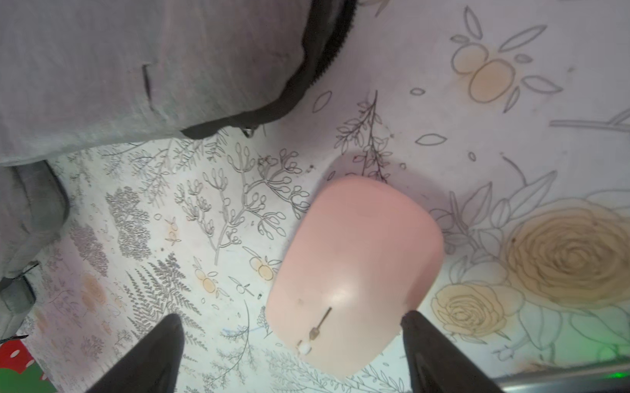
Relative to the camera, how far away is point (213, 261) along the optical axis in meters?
0.173

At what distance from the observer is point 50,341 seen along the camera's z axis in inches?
15.27

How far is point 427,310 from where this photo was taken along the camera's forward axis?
0.423 feet

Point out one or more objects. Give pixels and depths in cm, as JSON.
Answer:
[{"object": "mouse", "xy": [354, 275], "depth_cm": 11.1}]

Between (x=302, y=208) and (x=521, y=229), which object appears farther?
(x=302, y=208)

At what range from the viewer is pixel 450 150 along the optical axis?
102 millimetres

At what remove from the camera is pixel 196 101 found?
8.8 centimetres

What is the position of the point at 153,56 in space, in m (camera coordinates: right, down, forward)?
(-0.060, -0.049, 0.089)

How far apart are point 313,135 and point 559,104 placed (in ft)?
0.273

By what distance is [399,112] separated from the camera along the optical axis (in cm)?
10.2

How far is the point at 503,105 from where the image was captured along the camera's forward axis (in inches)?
3.59

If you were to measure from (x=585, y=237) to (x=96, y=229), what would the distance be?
317 mm

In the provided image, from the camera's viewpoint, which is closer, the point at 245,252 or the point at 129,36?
the point at 129,36

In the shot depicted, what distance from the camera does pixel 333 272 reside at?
4.49 inches

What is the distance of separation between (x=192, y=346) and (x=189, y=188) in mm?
143

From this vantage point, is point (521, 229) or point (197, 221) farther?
point (197, 221)

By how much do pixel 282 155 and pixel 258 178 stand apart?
0.020m

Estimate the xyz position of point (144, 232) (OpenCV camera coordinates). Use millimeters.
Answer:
(-135, 26, 194)
